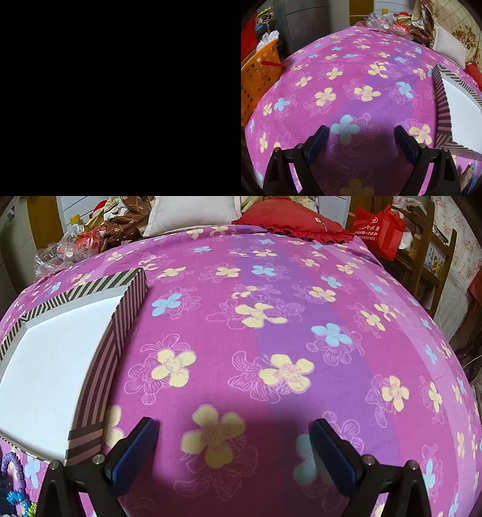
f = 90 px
The direct distance between the pink flowered bedspread at (361, 75) and point (430, 130) works out to 7 inches.
The distance between the lens and point (430, 130) is 4 inches.
A straight line from point (322, 72) to point (320, 167) would be 7 inches long.
